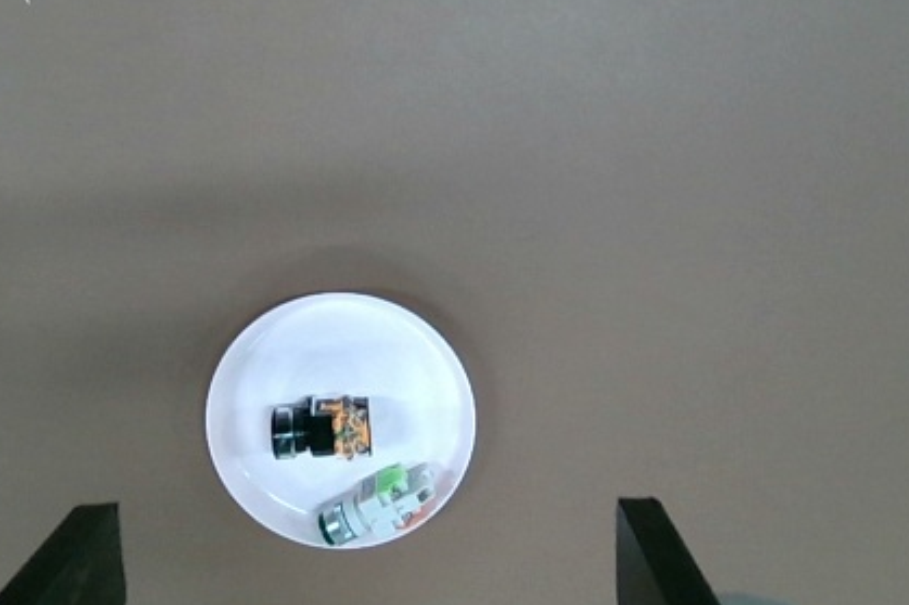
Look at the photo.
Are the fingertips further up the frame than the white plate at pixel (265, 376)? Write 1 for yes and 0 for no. 0
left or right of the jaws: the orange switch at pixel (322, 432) left
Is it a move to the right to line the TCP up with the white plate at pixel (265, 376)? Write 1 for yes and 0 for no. 0
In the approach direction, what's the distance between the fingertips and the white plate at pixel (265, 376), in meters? around 0.409m
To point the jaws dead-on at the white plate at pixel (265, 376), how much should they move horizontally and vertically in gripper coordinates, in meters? 0.095m to the left, 0.102m down
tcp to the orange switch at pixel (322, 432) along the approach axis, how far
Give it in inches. around 15.1in
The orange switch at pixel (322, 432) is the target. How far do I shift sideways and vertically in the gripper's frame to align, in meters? 0.053m to the left, 0.133m down
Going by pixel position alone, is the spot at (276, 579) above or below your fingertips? below
